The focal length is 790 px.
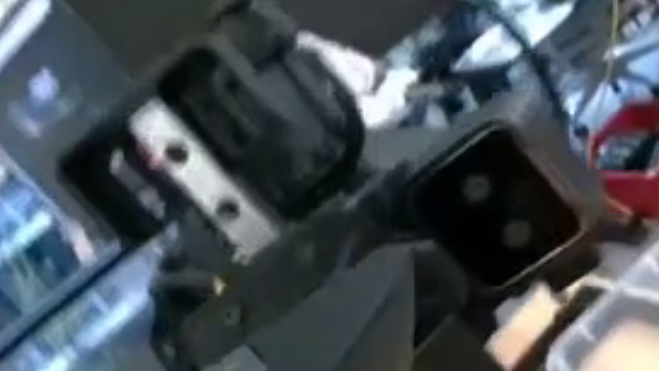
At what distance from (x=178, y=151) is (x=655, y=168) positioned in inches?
95.12

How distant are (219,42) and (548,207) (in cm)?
10.4

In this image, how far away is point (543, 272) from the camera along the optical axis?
233 millimetres

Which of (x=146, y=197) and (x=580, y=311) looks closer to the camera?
(x=146, y=197)

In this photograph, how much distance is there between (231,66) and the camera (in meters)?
0.225

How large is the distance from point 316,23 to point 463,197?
117.15 inches

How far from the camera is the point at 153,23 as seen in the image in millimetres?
3133

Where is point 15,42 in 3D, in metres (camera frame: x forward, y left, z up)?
(1.275, 0.457, 0.216)

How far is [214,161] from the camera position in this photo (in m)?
0.225

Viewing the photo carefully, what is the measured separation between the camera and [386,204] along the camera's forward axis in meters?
0.214

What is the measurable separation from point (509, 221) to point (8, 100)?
128.3cm

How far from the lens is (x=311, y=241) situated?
0.209 m

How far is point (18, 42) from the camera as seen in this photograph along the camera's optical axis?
50.18 inches

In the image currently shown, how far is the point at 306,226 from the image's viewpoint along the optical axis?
21.0cm

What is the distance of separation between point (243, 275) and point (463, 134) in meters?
0.073

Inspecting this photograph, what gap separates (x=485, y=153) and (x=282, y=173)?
5.8 cm

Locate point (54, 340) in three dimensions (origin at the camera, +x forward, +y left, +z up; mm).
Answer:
(3321, 1027, -591)

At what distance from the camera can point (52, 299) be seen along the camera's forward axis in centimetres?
326.7

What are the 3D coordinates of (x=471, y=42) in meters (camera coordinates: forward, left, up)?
(2.745, -0.507, 0.509)
